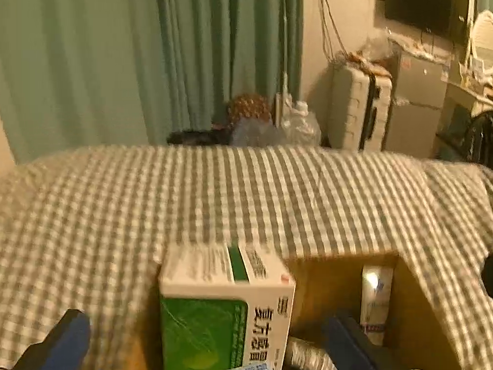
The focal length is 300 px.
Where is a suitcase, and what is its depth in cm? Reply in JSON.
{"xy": [359, 109], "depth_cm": 147.7}
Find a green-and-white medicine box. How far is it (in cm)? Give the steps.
Pixel: (223, 316)
Endpoints: (161, 314), (292, 308)
Apparent size = sqrt((292 - 161)^2 + (314 - 308)^2) = 131 px
Physical size ≈ 7.5 cm
Distance from the camera = focal length * physical size / apparent size = 300 * 7.5 / 131 = 17.2 cm
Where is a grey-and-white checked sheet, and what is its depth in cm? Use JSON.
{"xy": [169, 207], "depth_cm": 43.0}
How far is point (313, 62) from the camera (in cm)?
172.5
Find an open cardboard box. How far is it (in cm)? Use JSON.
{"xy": [418, 316], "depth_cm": 19.1}
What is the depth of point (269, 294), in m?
0.16
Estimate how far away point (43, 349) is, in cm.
7.8
